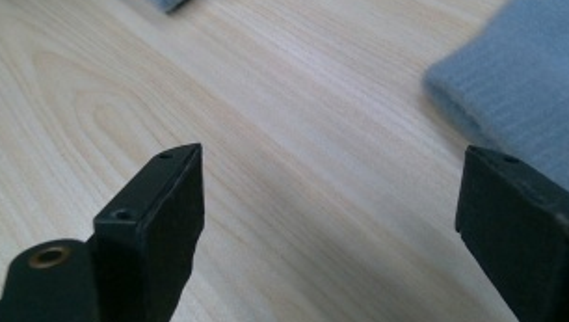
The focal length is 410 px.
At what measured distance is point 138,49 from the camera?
17.6 cm

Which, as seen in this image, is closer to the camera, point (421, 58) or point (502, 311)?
point (502, 311)

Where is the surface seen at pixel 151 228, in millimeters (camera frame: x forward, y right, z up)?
(67, -22, -11)

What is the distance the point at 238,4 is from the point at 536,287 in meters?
0.152

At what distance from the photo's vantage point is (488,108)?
118mm

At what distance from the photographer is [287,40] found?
0.529 ft

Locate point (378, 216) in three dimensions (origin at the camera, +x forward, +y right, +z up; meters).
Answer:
(0.128, 0.030, -0.017)

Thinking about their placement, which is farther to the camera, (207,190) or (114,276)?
(207,190)

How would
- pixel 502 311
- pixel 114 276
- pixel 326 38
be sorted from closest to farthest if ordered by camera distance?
pixel 114 276
pixel 502 311
pixel 326 38

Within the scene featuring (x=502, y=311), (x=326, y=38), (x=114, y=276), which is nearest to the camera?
(x=114, y=276)

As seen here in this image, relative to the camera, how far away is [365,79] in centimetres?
14.7

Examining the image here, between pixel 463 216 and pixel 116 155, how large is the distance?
0.125 m

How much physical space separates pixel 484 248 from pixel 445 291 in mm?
36

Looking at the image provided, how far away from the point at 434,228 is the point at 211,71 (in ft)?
0.335

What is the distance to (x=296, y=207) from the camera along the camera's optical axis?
0.134 m

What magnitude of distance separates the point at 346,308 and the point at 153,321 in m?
0.067

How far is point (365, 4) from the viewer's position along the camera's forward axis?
6.28 inches

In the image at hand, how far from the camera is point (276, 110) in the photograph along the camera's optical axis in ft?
0.492

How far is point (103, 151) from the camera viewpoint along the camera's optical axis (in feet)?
0.522

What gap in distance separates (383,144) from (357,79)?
0.028 meters

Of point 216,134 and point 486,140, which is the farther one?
point 216,134

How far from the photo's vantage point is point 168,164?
0.085 meters

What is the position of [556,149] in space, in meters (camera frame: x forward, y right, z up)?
(0.109, 0.075, 0.003)
